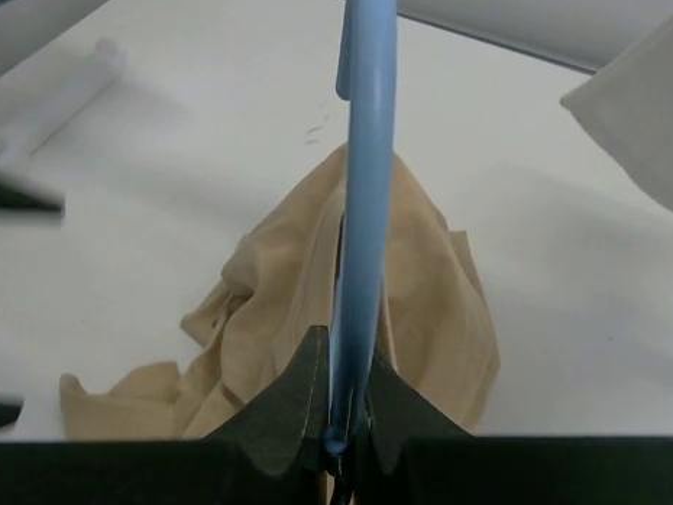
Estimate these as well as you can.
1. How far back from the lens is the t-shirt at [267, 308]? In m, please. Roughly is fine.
About 0.32 meters.
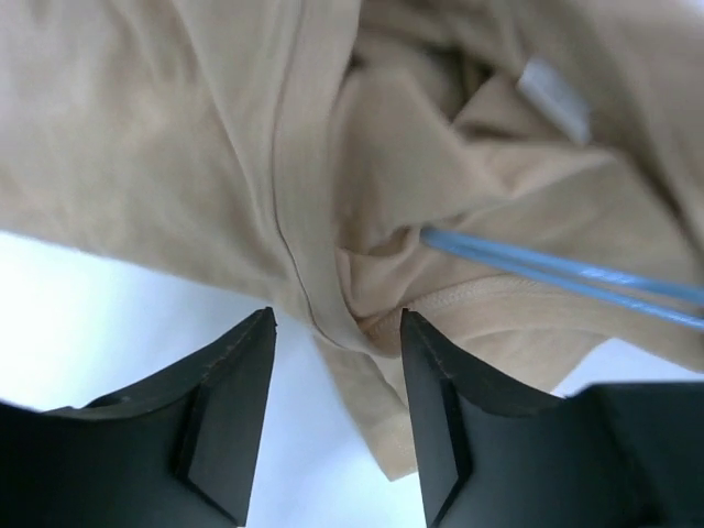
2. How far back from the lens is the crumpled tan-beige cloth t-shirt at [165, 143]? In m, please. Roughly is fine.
About 0.18 meters.
